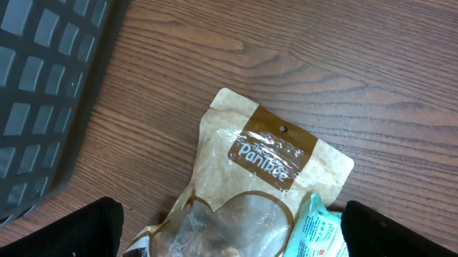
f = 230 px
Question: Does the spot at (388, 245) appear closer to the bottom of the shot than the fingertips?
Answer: Yes.

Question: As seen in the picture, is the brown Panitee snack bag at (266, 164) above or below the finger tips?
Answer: The brown Panitee snack bag at (266, 164) appears above the finger tips in the picture.

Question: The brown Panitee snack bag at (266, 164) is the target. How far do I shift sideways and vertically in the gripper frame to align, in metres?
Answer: It's 0.036 m to the right and 0.057 m down.

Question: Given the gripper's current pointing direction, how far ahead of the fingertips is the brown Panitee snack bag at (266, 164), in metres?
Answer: Roughly 0.116 m ahead of the tips.

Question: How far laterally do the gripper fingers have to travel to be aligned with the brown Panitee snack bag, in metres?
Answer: Maybe 0.036 m to the right.

